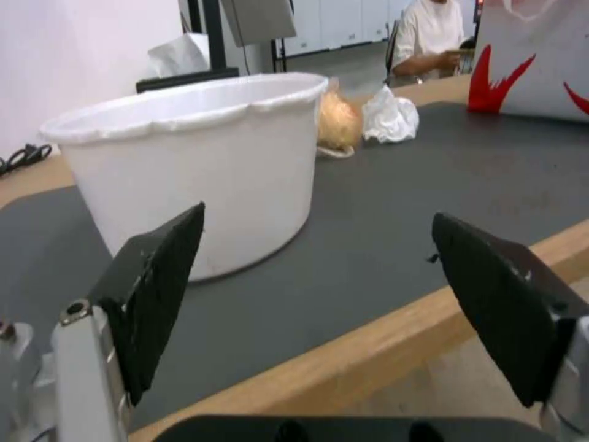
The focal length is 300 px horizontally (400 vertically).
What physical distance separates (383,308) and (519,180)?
0.223 m

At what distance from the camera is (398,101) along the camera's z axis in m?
0.481

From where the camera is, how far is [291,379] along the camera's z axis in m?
0.153

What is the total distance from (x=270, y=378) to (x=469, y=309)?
0.319ft

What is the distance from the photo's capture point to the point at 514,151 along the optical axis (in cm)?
36.8

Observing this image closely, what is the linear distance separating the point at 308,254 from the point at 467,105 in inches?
19.53

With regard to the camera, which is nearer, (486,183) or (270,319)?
(270,319)

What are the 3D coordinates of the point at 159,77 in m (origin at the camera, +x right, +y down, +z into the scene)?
(-0.279, -0.226, 0.616)

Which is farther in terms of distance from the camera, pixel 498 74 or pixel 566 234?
pixel 498 74

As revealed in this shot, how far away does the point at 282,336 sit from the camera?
0.570ft

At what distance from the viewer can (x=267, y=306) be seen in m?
0.194

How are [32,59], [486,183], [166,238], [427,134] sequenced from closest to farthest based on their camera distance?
[166,238]
[486,183]
[427,134]
[32,59]

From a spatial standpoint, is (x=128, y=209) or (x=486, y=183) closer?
(x=128, y=209)

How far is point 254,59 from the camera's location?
107.27 inches

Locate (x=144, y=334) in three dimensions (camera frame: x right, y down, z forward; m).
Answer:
(-0.042, 0.024, 0.084)

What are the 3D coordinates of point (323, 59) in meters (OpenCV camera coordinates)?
(0.296, -1.215, 2.962)

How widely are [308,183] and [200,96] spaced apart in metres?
0.189

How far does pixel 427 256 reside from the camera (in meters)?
0.218

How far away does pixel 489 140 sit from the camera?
406mm

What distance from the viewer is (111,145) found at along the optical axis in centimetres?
17.0

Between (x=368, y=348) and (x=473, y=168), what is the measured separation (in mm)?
261

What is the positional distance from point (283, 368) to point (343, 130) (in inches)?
11.77

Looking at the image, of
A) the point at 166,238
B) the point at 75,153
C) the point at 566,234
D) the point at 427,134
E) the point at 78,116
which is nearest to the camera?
the point at 166,238
